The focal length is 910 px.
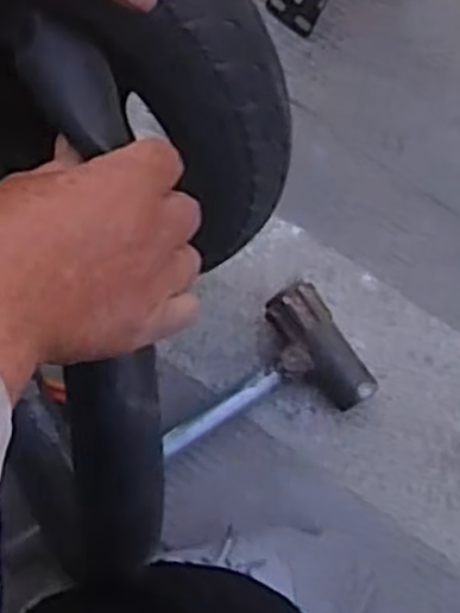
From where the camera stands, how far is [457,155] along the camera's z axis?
76.7 centimetres

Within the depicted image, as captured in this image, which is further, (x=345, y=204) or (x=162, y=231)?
(x=345, y=204)

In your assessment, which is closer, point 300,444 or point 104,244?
point 104,244

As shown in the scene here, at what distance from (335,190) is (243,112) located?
29.3cm

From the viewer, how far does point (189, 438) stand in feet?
2.164

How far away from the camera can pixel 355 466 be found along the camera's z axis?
0.686 metres

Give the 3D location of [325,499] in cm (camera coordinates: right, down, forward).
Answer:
(6.8, 13.9, 67.5)

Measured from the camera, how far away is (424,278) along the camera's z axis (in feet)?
2.409

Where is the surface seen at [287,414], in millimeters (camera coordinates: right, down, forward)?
(42, 80, 693)

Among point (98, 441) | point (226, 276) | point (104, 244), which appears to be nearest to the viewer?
point (104, 244)

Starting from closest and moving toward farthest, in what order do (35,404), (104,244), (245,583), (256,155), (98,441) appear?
(104,244) < (98,441) < (256,155) < (245,583) < (35,404)

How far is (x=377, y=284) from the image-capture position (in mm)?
728

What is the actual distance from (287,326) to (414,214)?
15.8 cm

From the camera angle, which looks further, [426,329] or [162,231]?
[426,329]

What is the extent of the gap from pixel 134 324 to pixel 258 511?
0.316 m

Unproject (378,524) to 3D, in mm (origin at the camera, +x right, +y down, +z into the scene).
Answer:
(106, 156, 673)

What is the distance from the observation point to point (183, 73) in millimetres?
444

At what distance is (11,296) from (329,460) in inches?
15.90

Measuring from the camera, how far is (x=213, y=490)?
26.38 inches

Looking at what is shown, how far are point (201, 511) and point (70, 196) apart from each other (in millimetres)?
360

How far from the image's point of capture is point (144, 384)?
419 mm

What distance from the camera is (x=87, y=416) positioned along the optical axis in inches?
16.63

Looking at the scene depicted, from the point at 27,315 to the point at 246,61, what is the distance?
0.193m
